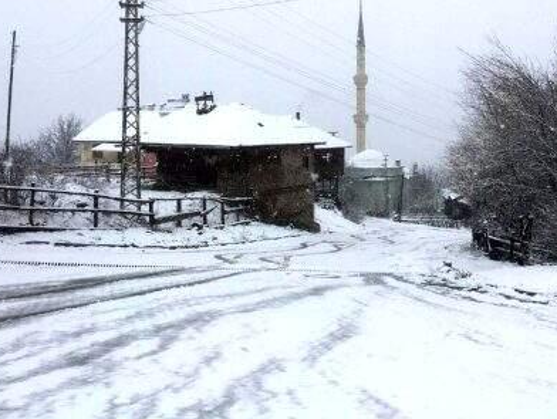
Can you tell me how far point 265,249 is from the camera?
20779 mm

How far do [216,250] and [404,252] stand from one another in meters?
7.07

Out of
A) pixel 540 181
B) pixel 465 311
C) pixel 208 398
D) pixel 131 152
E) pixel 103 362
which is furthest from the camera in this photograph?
pixel 131 152

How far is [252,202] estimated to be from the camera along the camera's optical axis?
34.7 metres

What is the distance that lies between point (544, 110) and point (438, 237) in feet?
66.9

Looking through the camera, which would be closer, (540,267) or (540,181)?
(540,267)

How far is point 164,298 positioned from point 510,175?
576 inches

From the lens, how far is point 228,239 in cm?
2288

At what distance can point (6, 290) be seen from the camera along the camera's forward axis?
10.7 m

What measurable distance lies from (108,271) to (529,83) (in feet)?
43.8

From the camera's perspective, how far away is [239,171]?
37.1 meters

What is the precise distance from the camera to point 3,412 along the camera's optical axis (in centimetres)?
502

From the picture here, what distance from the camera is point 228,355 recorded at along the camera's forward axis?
6625 mm

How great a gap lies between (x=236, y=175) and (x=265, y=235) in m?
11.8

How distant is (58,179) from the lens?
28629mm

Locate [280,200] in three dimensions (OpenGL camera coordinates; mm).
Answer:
(144, 516, -37772)

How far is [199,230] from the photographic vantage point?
22825mm

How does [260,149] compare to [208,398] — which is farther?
[260,149]

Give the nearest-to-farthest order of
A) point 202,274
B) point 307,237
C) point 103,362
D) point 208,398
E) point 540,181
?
1. point 208,398
2. point 103,362
3. point 202,274
4. point 540,181
5. point 307,237

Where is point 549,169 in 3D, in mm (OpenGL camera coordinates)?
(7521, 1094, -17429)

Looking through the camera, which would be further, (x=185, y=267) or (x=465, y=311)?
(x=185, y=267)

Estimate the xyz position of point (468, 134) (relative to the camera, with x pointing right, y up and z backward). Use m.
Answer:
(8.39, 3.32, -27.86)

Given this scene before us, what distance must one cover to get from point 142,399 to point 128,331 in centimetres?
251
